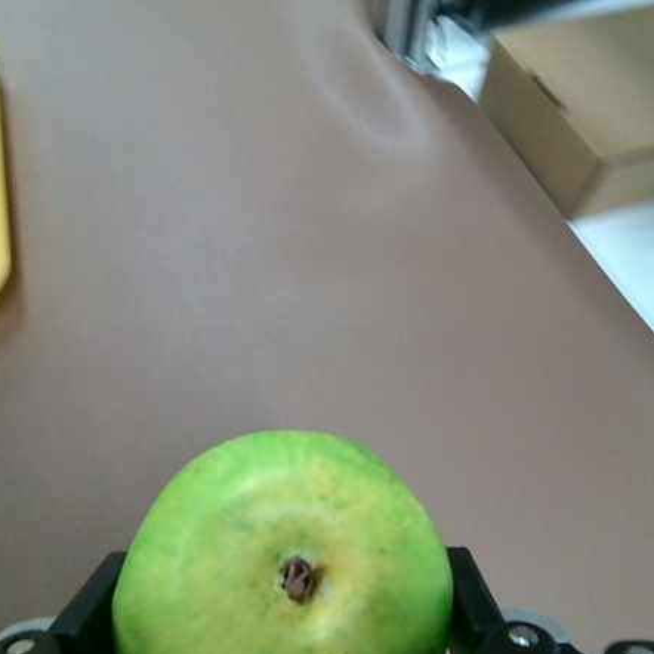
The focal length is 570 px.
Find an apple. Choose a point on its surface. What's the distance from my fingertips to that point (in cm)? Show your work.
Where the fingertips would meet: pixel (289, 565), depth ≈ 16.4 cm
Apple: pixel (283, 574), depth ≈ 10.9 cm
Ahead = object depth − fingertip depth = 10.9 − 16.4 = -5.5 cm
Right of the fingertips ≈ 0.2 cm
Down from the fingertips ≈ -1.8 cm
Distance = √(ahead² + right² + down²) = √((-5.5)² + 0.2² + (-1.8)²) = 5.8 cm
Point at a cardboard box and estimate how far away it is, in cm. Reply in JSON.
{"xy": [650, 96], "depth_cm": 43.7}
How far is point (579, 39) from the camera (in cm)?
47.3
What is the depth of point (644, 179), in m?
0.43
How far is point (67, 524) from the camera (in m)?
0.32
